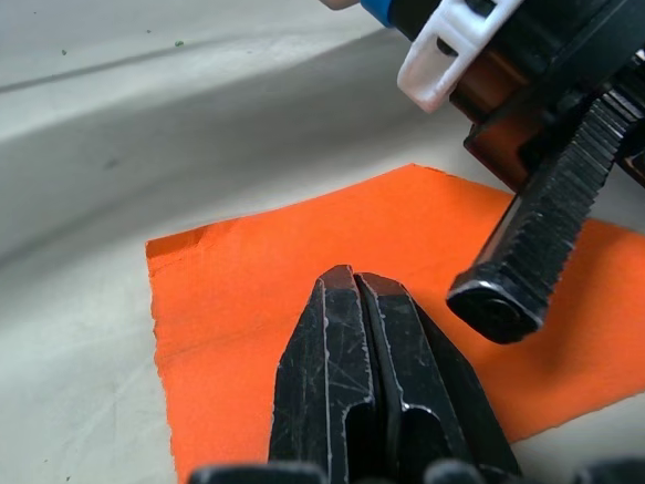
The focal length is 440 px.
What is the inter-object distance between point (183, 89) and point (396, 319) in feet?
0.44

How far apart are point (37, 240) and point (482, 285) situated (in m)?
0.13

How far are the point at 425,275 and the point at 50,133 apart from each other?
143 mm

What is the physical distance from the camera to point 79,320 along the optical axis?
0.11m

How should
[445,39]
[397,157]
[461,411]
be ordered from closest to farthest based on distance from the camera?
[461,411], [445,39], [397,157]

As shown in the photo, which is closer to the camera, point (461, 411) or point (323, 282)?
point (461, 411)

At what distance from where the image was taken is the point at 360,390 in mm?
61

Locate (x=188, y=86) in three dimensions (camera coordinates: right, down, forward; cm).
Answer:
(-5.2, -6.0, 16.5)

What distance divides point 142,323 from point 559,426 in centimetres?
9.8

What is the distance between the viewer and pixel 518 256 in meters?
0.06

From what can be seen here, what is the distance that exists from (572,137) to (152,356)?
10.3 centimetres

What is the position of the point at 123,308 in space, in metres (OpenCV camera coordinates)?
(-0.052, 0.017, 0.113)

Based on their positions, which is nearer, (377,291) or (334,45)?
(377,291)

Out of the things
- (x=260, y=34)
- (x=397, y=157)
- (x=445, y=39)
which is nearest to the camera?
(x=445, y=39)

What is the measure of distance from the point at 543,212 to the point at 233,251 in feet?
0.26

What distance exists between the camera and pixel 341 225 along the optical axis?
4.78 inches

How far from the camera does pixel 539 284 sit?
6.3 centimetres

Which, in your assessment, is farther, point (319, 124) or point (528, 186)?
point (319, 124)

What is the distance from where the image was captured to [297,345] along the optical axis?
0.07 m

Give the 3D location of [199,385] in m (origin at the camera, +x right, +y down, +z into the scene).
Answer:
(-0.028, 0.033, 0.099)

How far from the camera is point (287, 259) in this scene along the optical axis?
0.12 metres

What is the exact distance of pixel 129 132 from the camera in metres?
0.15

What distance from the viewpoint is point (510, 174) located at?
3.90 inches
